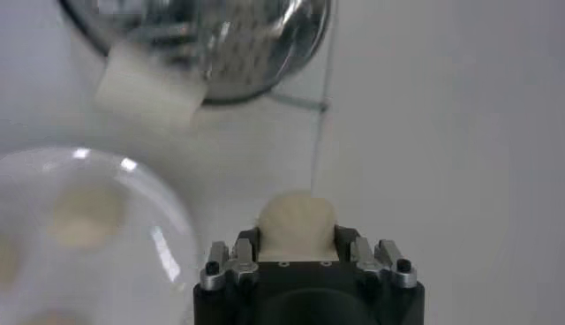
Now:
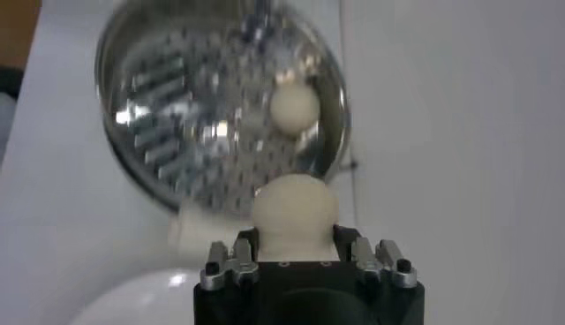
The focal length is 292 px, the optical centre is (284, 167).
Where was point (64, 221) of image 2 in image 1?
out of view
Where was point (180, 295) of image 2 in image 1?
[107, 185]
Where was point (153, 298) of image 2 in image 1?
[73, 179]
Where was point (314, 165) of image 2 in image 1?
[280, 71]
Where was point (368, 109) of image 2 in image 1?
[350, 56]
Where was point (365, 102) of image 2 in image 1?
[348, 48]
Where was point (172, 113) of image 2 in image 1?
out of view
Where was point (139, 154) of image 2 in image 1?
out of view
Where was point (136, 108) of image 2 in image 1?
out of view
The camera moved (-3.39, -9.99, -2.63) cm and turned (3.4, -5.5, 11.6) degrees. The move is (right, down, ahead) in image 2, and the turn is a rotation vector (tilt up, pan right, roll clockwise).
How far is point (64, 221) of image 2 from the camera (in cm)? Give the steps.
Match in image 1: out of view, so can't triangulate
Depth ≈ 40.8 cm
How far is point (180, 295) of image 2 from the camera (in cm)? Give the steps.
Match in image 1: (107, 185)
Lens distortion: small
Without the rotation = (107, 185) rotated by (-3.4, 5.5, -11.6) degrees = (150, 232)
Parallax in y = 232 − 295 = -63 px
Pixels from centre = 232 − 167 = 65 px
Depth = (focal length × move down − pixels from centre × move ahead) ÷ parallax = (292 × (-9.99) − 65 × (-2.63)) ÷ (-63) = (-2917.08 − (-170.95)) ÷ (-63) = -2746.13 ÷ (-63) = 43.6 cm
